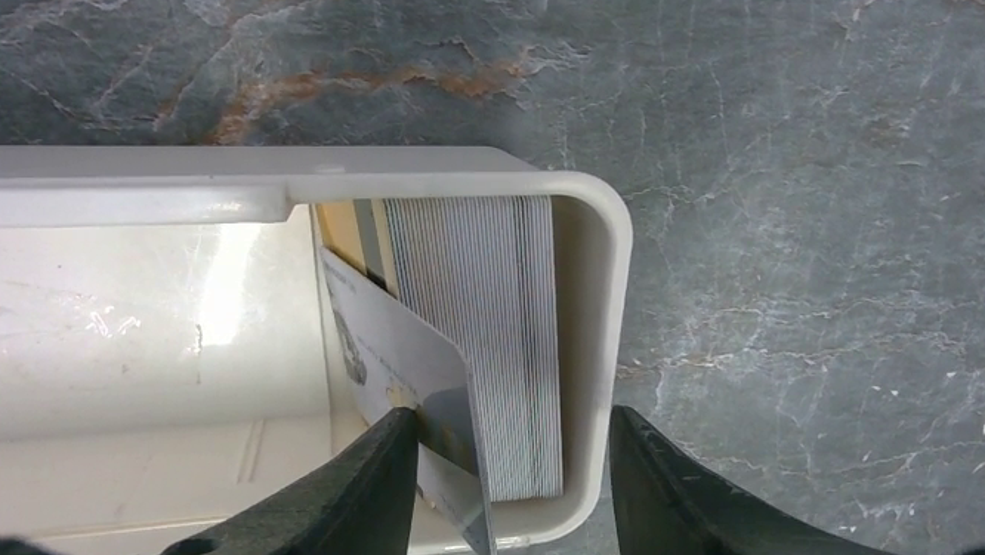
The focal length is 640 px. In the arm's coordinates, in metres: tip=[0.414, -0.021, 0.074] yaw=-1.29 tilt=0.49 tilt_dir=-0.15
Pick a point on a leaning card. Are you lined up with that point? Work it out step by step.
Leaning card: pixel (392, 358)
Spot straight below the gripper: (507, 407)
Gap right in the image: about -0.026 m
Gap up in the image: about 0.012 m
Image right, in the arm's axes = (cos(yaw), sin(yaw)) = (cos(-1.29), sin(-1.29)) = (0.277, -0.961)
Image up, in the arm's axes = (-sin(yaw), cos(yaw)) = (0.961, 0.277)
Move = gap right * image right + gap up * image up = -0.026 * (0.277, -0.961) + 0.012 * (0.961, 0.277) = (0.004, 0.028) m
Goal = tip + move = (0.414, -0.021) + (0.004, 0.028) = (0.418, 0.007) m
Length of the move = sqrt(0.004^2 + 0.028^2) = 0.028 m
Lined up (within 0.02 m)? 0.028 >= 0.02, so no
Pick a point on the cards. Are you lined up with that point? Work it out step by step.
Cards: pixel (475, 308)
Spot straight below the gripper: (507, 407)
Gap right in the image: about -0.007 m
Gap up in the image: about 0.026 m
Image right, in the arm's axes = (cos(yaw), sin(yaw)) = (cos(-1.29), sin(-1.29)) = (0.277, -0.961)
Image up, in the arm's axes = (-sin(yaw), cos(yaw)) = (0.961, 0.277)
Move = gap right * image right + gap up * image up = -0.007 * (0.277, -0.961) + 0.026 * (0.961, 0.277) = (0.023, 0.014) m
Goal = tip + move = (0.414, -0.021) + (0.023, 0.014) = (0.437, -0.007) m
Length of the move = sqrt(0.023^2 + 0.014^2) = 0.027 m
Lined up (within 0.02 m)? 0.027 >= 0.02, so no
